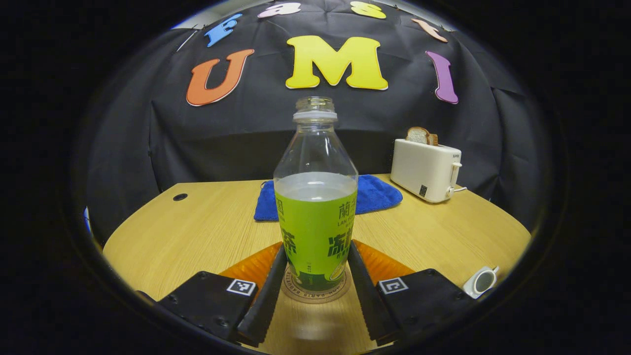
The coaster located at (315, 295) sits 4.9 inches from the camera.
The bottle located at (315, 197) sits 3.3 inches from the camera.
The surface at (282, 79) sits 15.0 inches from the camera.
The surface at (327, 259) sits 3.9 inches from the camera.
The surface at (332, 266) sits 4.1 inches from the camera.
